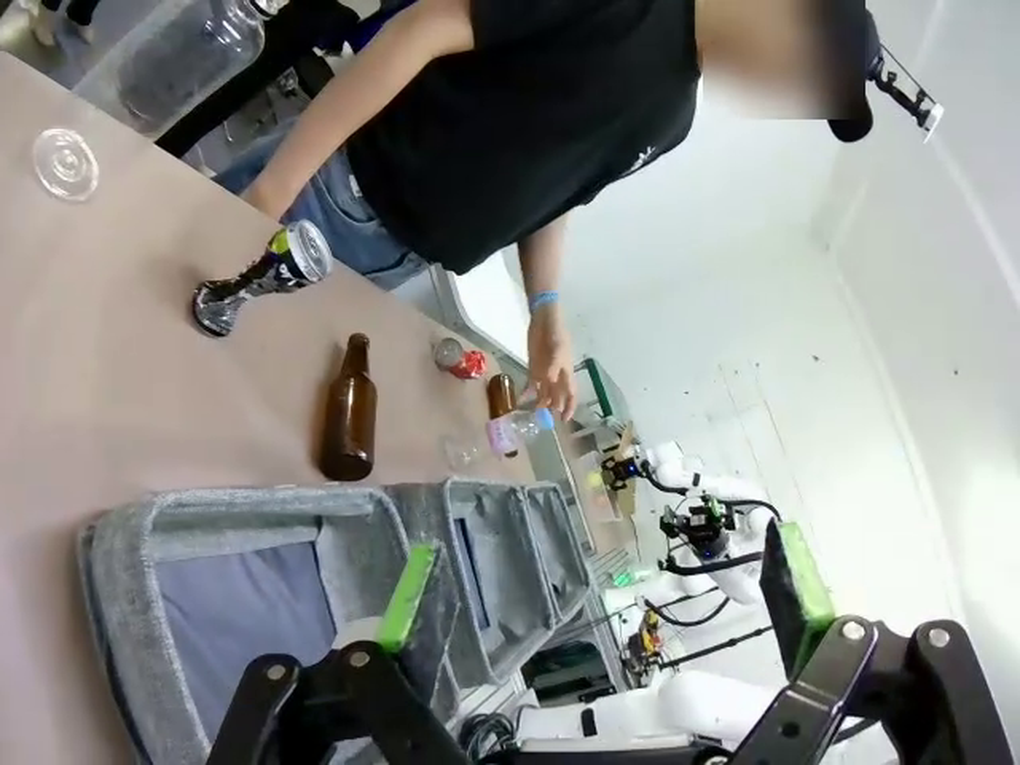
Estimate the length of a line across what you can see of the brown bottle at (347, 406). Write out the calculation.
Actual span ≈ 5.1 cm
Endpoints: (327, 406), (374, 408)
Span in the image = √((374 − 327)² + (408 − 406)²) = 47 px
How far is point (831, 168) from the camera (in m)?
3.069
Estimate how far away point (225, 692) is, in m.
0.335
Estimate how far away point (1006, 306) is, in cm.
182.9
